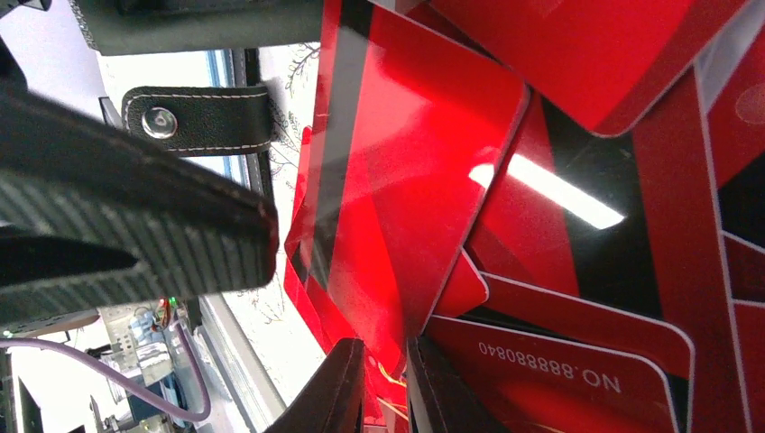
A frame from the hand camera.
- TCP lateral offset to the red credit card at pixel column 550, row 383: 2.8 centimetres to the right
